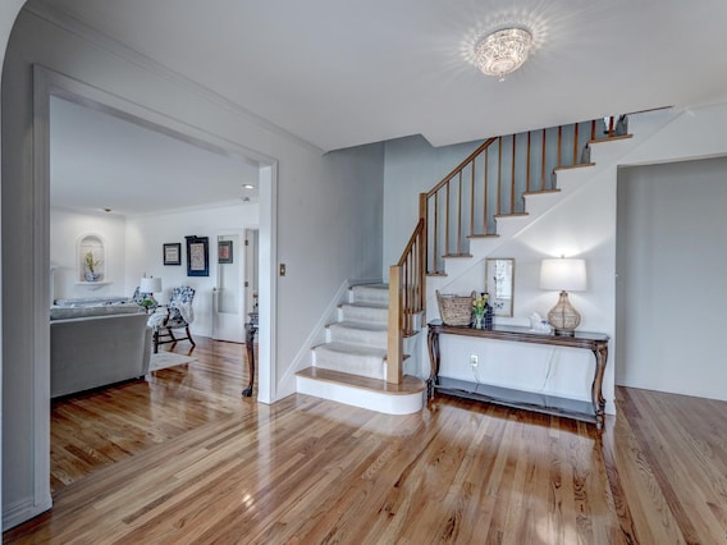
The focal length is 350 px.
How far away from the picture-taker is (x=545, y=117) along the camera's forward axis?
9.50 feet

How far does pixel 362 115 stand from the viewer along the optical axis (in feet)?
9.39

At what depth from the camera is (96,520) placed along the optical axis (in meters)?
1.66

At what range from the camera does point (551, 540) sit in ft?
5.31

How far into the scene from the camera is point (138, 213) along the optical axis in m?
7.17

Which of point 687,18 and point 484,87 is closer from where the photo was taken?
point 687,18

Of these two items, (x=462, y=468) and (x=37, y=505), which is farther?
(x=462, y=468)

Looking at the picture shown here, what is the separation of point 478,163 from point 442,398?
8.86 ft

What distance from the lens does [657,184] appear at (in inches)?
142

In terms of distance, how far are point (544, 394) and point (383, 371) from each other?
1503 mm

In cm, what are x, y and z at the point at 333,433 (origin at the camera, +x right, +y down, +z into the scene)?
(-23, 120, 264)

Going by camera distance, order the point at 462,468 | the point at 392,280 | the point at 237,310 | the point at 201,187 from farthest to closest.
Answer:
1. the point at 237,310
2. the point at 201,187
3. the point at 392,280
4. the point at 462,468

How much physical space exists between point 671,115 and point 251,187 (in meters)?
4.60

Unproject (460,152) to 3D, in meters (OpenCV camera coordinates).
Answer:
(1.24, -1.55, 4.62)

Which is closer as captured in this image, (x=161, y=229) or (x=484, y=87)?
(x=484, y=87)

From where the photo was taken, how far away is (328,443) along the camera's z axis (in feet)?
8.14

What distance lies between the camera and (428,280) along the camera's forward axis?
12.3 ft

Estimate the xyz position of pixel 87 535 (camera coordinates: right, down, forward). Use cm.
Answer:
(-125, 119, 155)

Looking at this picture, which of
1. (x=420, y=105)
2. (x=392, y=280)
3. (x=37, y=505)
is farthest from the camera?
(x=392, y=280)

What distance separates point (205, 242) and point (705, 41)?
6528 mm

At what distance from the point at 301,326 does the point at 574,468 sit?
7.98 ft

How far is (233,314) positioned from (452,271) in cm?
407

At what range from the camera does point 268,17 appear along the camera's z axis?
172cm
